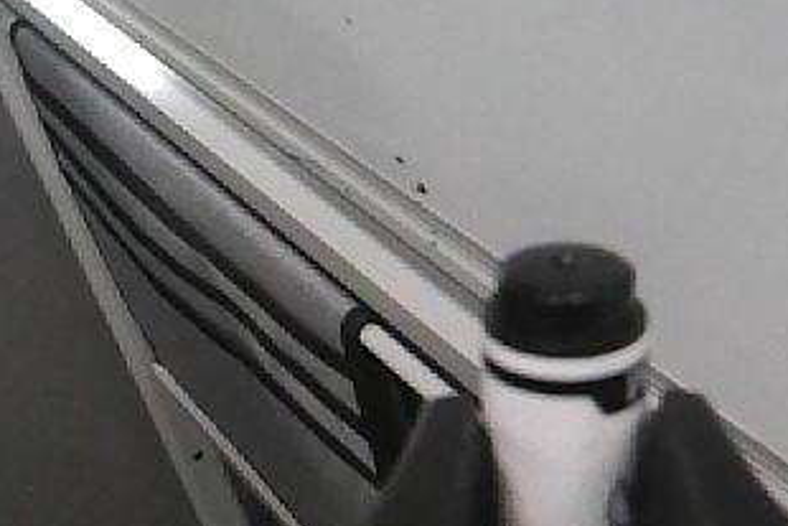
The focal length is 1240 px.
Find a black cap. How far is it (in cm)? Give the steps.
Location: (565, 293)
Edges: (489, 299), (639, 299)
Size in the image = 639 − 489 = 150 px
Real size ≈ 1.3 cm
Distance from the camera = focal length × real size / size in the image = 1240 × 1.3 / 150 = 10.7 cm
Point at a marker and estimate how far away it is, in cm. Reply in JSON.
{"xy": [565, 349], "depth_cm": 10.4}
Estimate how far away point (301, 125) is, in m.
0.43
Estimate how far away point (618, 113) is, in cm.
27.3
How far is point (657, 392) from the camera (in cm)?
32.2
